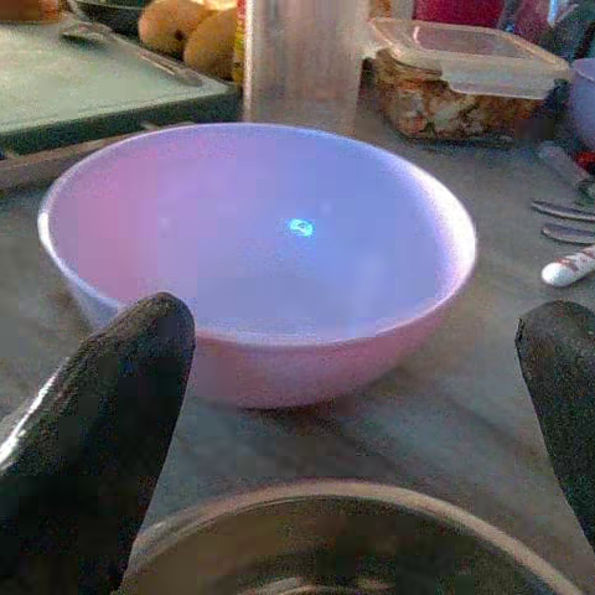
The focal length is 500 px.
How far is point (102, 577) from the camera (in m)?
0.066
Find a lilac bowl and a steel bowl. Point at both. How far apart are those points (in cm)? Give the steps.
Lilac bowl: pixel (317, 253), depth ≈ 21.9 cm
Steel bowl: pixel (314, 536), depth ≈ 12.4 cm
Offset in the image plane ≈ 7.7 cm
Depth offset = 21.9 - 12.4 = 9.5 cm
Distance = √(offset in the image plane² + depth offset²) = √(7.7² + 9.5²) = 12.2 cm
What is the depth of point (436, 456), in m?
0.165
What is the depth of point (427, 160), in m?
0.368
